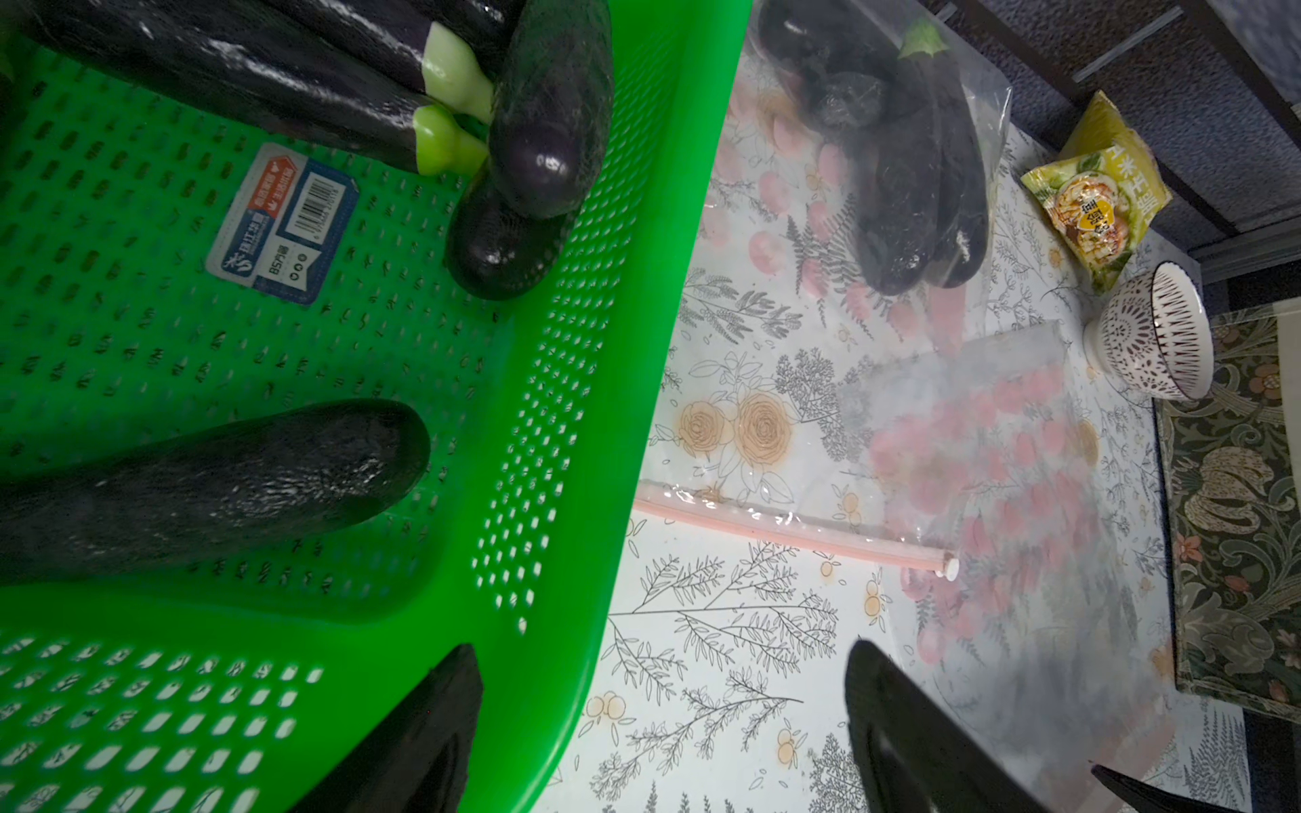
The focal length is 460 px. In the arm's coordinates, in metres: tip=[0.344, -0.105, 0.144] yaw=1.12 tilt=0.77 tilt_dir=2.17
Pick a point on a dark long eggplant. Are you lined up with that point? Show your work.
Dark long eggplant: at (408, 46)
Spot straight below the gripper: (614, 630)
Offset right in the image ~ -0.065 m
Offset up in the image ~ 0.190 m
Image right, in the arm's axes = (cos(yaw), sin(yaw)) = (cos(1.12), sin(1.12)) = (0.436, 0.900)
Image up, in the arm's axes = (-sin(yaw), cos(yaw)) = (-0.900, 0.436)
Move = offset right * image right + offset up * image up = -0.065 * (0.436, 0.900) + 0.190 * (-0.900, 0.436) = (-0.199, 0.024) m
Target = tip + move = (0.344, -0.105) + (-0.199, 0.024) = (0.145, -0.081) m
Length of the move = sqrt((-0.199)**2 + 0.024**2) = 0.200 m
Lined up (within 0.02 m)? 0.200 >= 0.02, so no
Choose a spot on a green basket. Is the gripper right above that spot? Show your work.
Green basket: at (196, 687)
Spot straight below the gripper: (614, 630)
Offset right in the image ~ -0.104 m
Offset up in the image ~ -0.019 m
Image right, in the arm's axes = (cos(yaw), sin(yaw)) = (cos(1.12), sin(1.12)) = (0.436, 0.900)
Image up, in the arm's axes = (-sin(yaw), cos(yaw)) = (-0.900, 0.436)
Move = offset right * image right + offset up * image up = -0.104 * (0.436, 0.900) + (-0.019) * (-0.900, 0.436) = (-0.028, -0.102) m
Target = tip + move = (0.344, -0.105) + (-0.028, -0.102) = (0.316, -0.207) m
Length of the move = sqrt((-0.028)**2 + (-0.102)**2) = 0.106 m
Lined up (within 0.02 m)? 0.106 >= 0.02, so no
